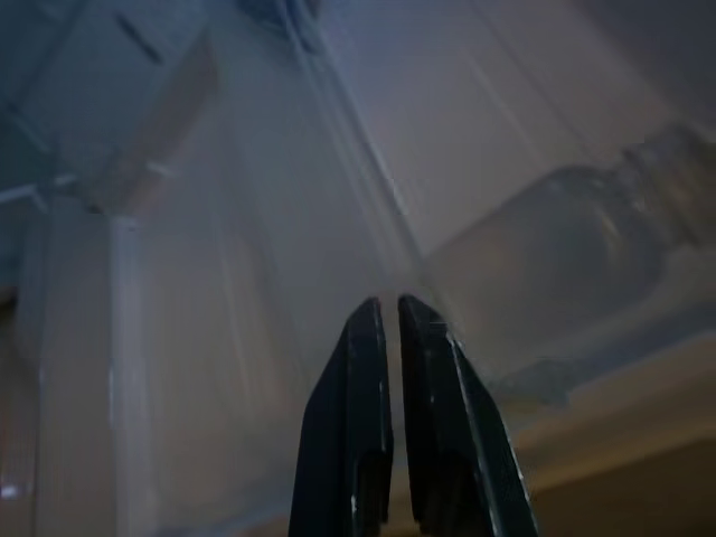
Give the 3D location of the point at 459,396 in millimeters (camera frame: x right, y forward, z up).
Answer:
(16, 73, -21)

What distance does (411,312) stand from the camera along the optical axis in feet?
0.302

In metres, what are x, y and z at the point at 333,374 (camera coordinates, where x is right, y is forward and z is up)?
(-0.004, 0.080, -0.019)

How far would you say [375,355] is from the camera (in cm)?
8.2

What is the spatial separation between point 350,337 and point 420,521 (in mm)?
34

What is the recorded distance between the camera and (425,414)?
0.238 ft

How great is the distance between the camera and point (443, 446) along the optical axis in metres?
0.066

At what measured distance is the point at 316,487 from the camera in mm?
64

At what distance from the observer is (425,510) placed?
7.2 centimetres

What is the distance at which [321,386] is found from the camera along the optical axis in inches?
3.08

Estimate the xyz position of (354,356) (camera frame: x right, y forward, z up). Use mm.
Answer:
(-1, 81, -16)

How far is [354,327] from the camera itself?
0.295ft

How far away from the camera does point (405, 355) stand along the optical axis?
8.9 cm
